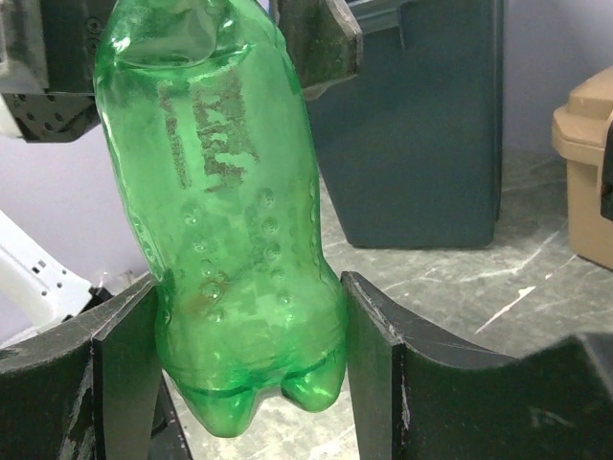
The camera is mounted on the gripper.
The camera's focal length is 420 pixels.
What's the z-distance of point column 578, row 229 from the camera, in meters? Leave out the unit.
0.496
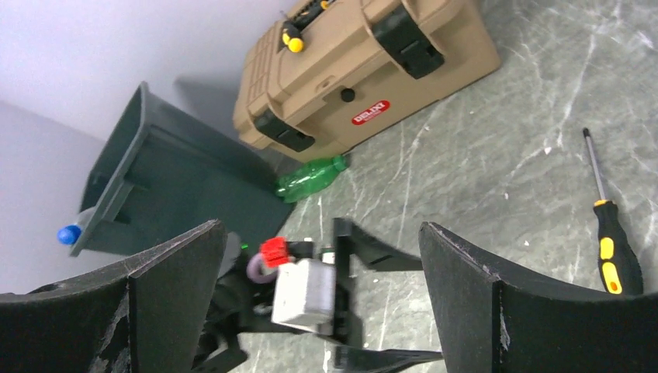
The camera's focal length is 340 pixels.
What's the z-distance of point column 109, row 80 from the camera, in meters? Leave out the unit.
0.782
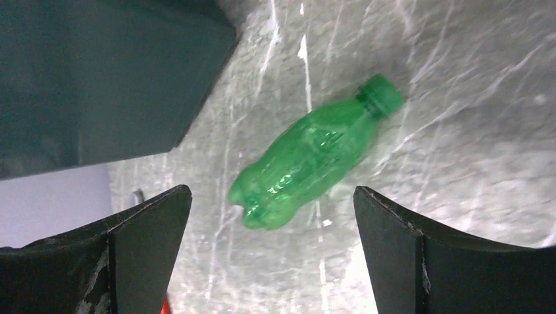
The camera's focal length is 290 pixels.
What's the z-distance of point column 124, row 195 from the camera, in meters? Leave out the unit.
0.544
